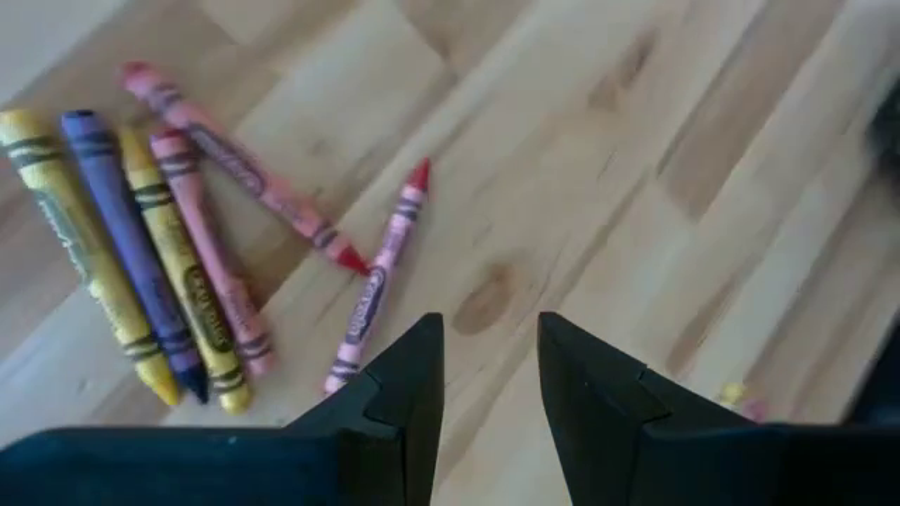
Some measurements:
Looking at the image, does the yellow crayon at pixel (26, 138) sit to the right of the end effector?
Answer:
no
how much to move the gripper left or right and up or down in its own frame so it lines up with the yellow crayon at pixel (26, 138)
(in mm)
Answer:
127 millimetres left, 44 millimetres up
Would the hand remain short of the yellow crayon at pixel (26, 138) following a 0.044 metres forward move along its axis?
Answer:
no
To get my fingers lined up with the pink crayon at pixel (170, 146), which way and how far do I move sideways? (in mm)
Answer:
95 millimetres left
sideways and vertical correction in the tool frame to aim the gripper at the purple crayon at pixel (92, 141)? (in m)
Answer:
0.112 metres left, 0.043 metres up
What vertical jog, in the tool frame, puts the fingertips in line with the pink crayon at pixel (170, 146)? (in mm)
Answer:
40 millimetres up
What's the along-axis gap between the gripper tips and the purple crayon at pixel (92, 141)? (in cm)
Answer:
~3.4 centimetres
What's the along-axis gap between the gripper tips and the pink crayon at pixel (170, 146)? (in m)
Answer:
~0.042 metres
